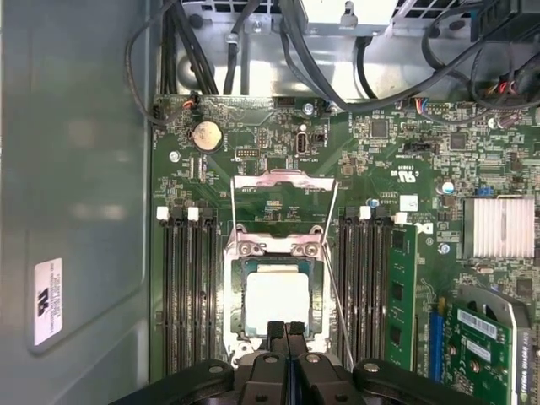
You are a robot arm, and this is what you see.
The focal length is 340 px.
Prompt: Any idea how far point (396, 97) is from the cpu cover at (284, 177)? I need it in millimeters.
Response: 95 millimetres

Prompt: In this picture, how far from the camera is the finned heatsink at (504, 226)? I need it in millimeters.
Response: 232 millimetres

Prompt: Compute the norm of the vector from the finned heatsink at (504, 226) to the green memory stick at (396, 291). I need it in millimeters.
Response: 91 millimetres

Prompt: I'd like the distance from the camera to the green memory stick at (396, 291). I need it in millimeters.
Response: 223 millimetres

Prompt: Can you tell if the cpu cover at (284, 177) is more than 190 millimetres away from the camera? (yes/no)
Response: yes

